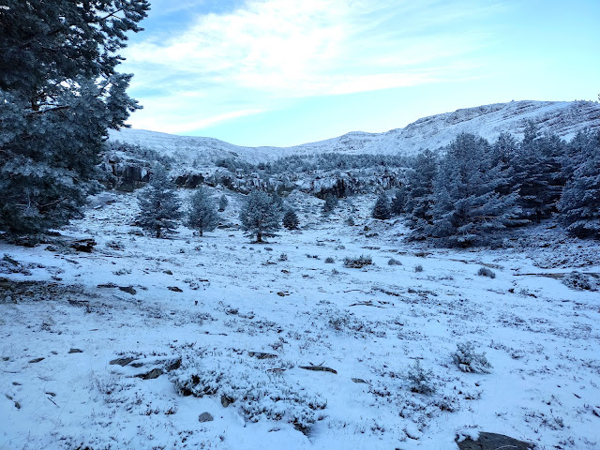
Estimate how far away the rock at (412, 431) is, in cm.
411.3
